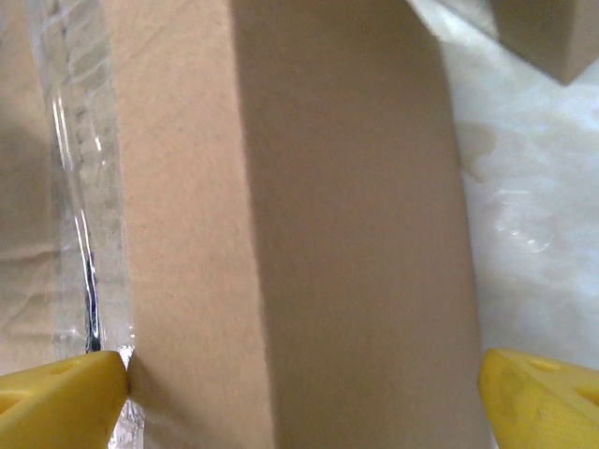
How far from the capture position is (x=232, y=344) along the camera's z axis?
70 mm

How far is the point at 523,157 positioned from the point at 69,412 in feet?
0.660

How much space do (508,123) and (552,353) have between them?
0.371ft

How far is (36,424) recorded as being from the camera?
0.064m

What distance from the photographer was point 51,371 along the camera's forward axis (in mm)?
78

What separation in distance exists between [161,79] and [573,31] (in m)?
0.136

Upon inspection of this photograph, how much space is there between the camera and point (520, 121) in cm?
17.9

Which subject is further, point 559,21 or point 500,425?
point 559,21

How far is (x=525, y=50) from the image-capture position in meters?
0.165

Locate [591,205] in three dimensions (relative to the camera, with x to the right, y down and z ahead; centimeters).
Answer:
(13.1, -1.0, 16.4)

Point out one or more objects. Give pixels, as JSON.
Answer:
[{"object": "box", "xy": [328, 187]}]

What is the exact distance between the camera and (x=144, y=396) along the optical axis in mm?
88

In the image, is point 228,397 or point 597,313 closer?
point 228,397

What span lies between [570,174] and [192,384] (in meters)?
0.183

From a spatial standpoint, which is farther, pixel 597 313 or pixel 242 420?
pixel 597 313

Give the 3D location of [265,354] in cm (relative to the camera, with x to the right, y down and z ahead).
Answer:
(-0.6, 2.3, 6.6)

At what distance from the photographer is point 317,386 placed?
0.072 m

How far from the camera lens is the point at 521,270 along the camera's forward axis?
0.588ft
